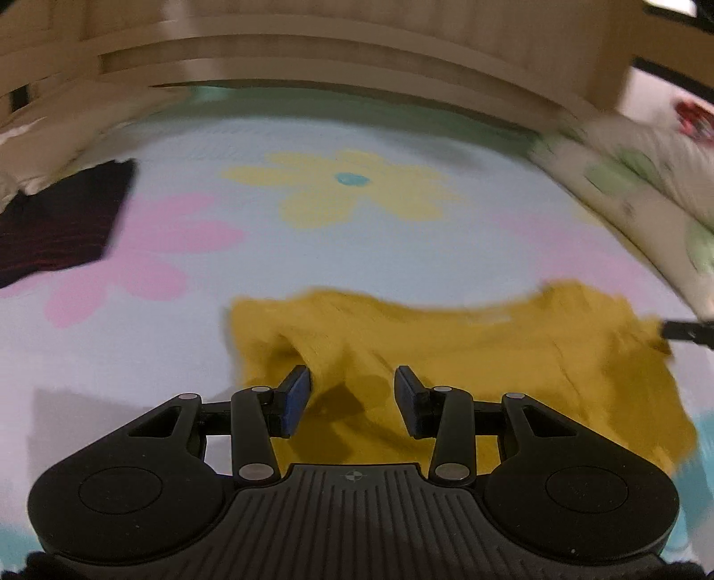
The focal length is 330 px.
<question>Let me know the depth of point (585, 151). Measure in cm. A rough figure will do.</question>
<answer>57 cm</answer>
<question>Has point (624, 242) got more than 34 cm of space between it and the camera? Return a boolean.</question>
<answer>true</answer>
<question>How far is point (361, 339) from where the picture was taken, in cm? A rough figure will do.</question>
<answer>22 cm</answer>
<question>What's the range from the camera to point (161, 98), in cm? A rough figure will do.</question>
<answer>64 cm</answer>
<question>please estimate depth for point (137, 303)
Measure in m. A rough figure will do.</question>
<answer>0.22 m</answer>
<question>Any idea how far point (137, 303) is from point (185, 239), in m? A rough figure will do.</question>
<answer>0.09 m</answer>
